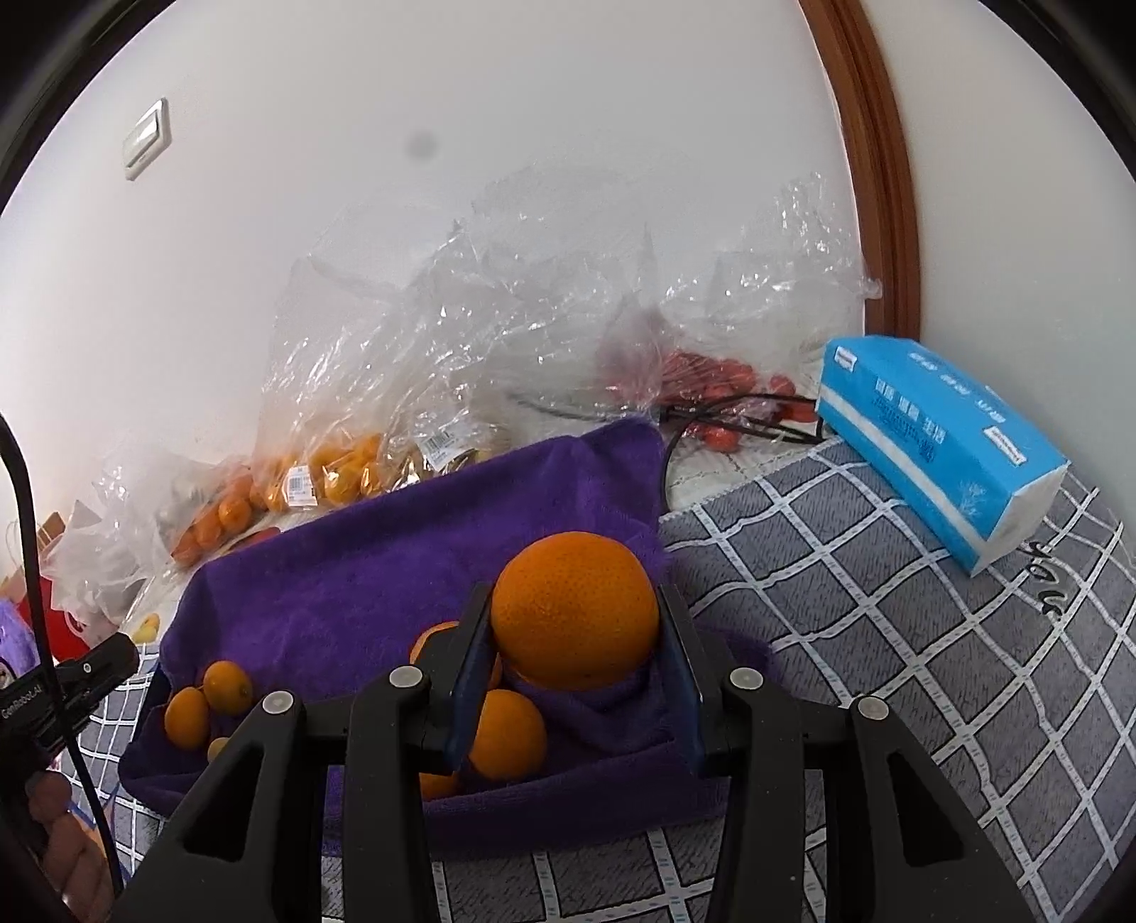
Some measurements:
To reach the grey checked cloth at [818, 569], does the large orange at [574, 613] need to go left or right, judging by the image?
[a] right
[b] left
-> a
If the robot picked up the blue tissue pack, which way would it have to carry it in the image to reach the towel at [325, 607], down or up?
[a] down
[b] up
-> a
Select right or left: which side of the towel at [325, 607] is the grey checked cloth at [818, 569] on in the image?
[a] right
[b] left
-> a
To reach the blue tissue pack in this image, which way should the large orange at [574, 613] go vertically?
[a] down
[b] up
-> b
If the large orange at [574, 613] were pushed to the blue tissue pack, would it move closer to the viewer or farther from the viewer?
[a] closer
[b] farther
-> b
